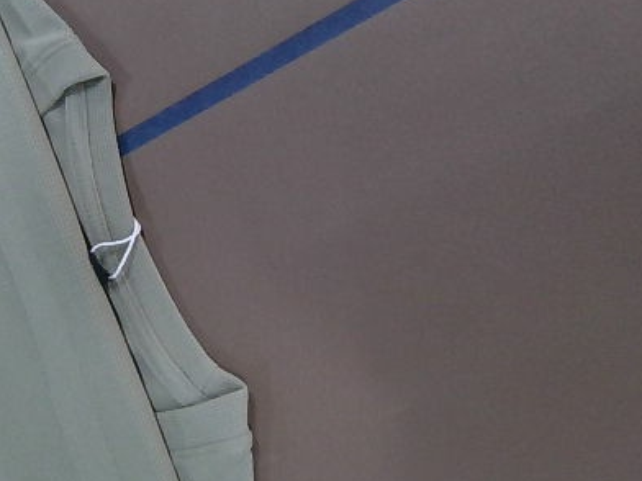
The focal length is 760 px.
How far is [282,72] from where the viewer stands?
1.087 ft

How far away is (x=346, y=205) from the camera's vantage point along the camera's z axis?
32.3cm

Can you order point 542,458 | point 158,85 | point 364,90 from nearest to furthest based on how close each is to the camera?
point 542,458 → point 364,90 → point 158,85

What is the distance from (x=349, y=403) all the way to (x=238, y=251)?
8.2 centimetres

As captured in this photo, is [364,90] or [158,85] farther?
[158,85]

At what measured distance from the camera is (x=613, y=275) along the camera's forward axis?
29.6 cm

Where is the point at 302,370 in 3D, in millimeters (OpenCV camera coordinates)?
(-8, 56, 325)

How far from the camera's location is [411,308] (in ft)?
1.03

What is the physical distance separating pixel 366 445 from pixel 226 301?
0.09 m

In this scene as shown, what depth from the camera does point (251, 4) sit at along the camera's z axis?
33.6cm

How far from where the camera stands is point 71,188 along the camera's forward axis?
353mm

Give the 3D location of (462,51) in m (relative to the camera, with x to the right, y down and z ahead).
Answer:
(0.057, -0.076, 0.313)

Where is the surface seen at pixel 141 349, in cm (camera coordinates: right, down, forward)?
(-8.3, 5.0, 34.3)

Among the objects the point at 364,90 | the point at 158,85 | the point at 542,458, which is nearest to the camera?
the point at 542,458

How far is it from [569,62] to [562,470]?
15.8 cm

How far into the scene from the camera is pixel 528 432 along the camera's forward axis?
0.30 m

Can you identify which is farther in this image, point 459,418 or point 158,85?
point 158,85

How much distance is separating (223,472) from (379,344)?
0.09 m

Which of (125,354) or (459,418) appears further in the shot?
(125,354)

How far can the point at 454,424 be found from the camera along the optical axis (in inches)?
12.17

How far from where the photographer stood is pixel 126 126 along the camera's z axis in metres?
0.35

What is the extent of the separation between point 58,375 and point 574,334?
229 mm

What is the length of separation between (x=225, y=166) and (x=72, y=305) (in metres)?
0.10
